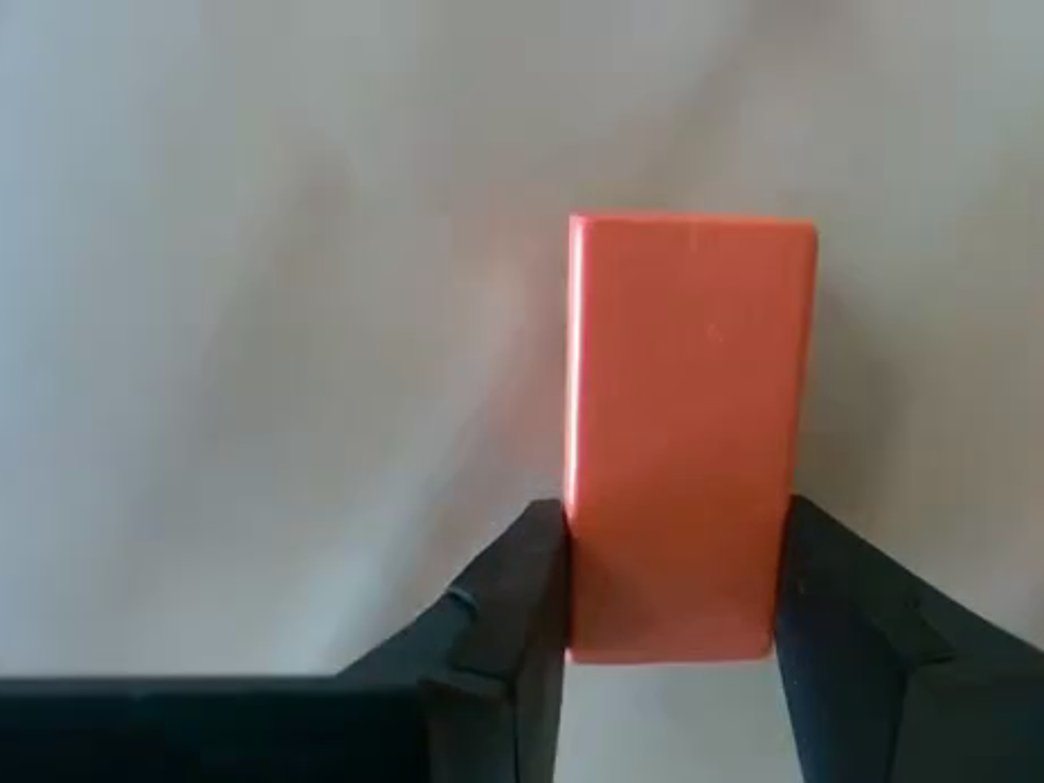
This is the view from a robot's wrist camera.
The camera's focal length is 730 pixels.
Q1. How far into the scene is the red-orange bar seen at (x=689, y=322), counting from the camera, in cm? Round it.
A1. 9 centimeters

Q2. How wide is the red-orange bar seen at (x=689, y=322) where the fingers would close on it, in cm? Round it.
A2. 3 centimeters

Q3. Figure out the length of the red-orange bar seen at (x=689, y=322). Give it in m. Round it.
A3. 0.06 meters

